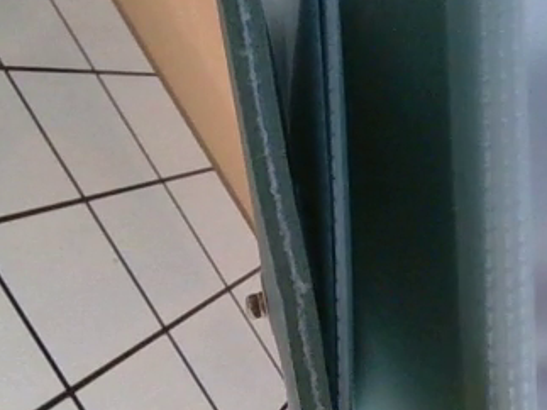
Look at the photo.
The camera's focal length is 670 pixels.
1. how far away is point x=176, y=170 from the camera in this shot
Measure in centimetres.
56.5
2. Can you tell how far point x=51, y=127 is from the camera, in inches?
18.0
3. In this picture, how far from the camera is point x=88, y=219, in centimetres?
43.7
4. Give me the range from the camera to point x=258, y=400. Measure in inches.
19.0
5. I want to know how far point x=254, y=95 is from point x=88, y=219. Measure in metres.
0.384
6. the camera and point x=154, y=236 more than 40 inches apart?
no
